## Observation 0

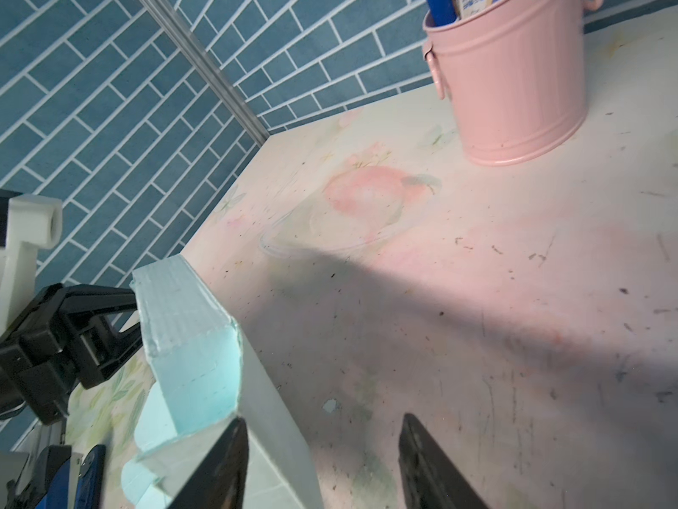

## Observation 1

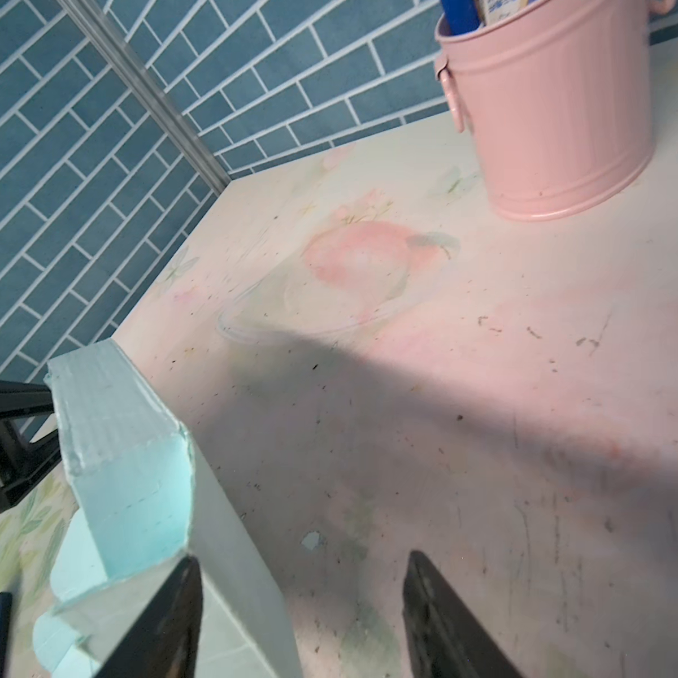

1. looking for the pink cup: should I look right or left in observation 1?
Right.
